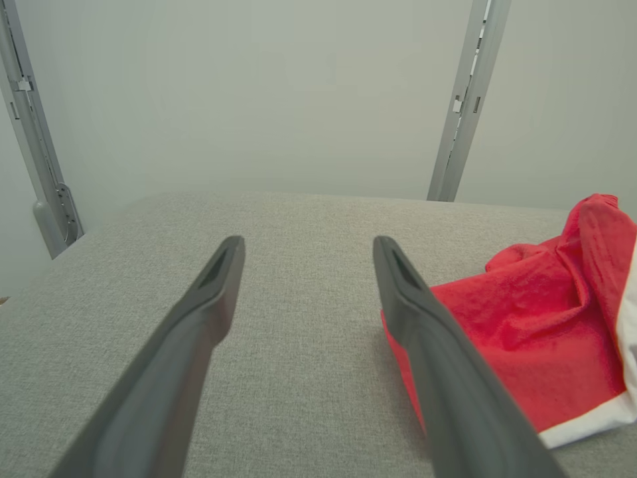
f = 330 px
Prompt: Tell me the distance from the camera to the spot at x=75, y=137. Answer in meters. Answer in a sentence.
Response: The estimated depth of the spot at x=75, y=137 from the camera is 0.732 m.

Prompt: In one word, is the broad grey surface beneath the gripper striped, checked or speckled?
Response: Speckled

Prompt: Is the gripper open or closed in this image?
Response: It is open.

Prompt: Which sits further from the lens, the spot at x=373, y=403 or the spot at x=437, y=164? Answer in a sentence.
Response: Comparing the spot at x=373, y=403 and the spot at x=437, y=164, the more distant object is the spot at x=437, y=164.

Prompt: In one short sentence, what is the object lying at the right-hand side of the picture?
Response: It is a crumpled piece of red and white cloth.

